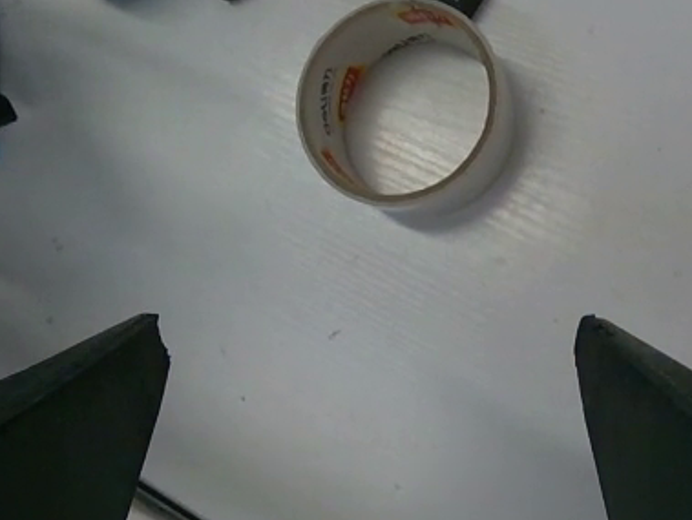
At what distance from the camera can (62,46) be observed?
395mm

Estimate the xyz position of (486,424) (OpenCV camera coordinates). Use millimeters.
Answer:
(61, 70, 306)

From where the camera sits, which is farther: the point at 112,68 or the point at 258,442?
the point at 112,68

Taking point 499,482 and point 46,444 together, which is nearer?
point 46,444

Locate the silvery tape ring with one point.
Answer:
(404,103)

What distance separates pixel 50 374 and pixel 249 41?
0.274 meters

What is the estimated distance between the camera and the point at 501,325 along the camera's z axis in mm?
305

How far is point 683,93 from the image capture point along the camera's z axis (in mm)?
283

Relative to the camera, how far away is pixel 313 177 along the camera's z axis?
1.114 feet

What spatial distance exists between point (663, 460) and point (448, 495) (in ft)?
0.735

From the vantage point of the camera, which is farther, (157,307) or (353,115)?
(157,307)

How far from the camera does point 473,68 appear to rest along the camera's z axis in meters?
0.314

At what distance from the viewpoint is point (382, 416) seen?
1.057 ft

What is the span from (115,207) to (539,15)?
23.0 centimetres

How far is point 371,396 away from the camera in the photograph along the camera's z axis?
12.77 inches

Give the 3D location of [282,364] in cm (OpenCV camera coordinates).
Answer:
(-2.9, 4.9, 34.1)

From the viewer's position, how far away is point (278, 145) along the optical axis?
1.138 ft

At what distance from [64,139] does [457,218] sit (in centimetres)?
21.8
